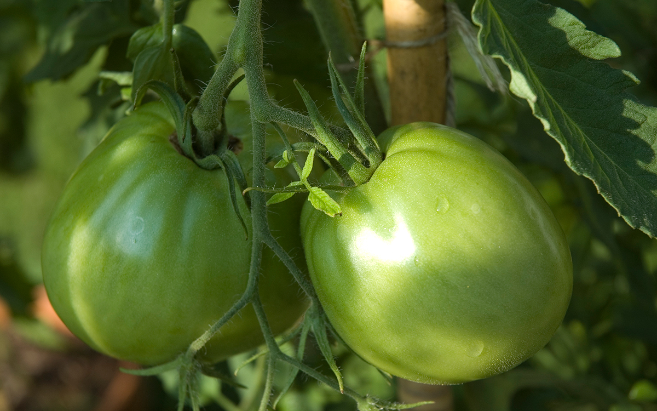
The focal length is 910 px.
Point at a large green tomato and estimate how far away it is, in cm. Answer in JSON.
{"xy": [441, 260], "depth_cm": 25.7}
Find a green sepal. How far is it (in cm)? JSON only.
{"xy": [353, 117], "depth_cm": 27.8}
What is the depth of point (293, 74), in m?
0.398
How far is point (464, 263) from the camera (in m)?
0.257
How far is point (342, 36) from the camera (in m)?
0.335
